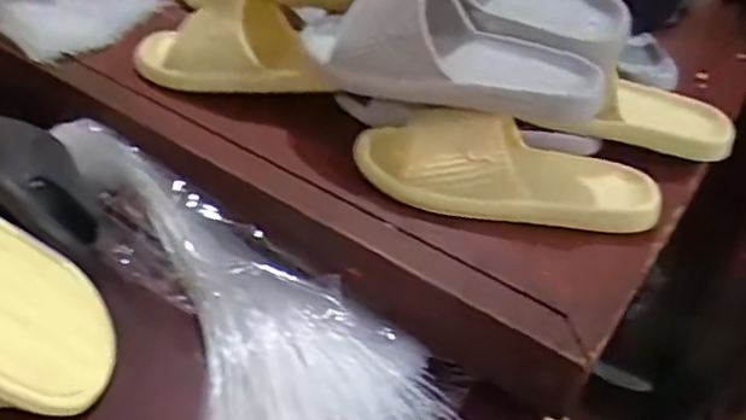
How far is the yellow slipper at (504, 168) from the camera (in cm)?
56.0
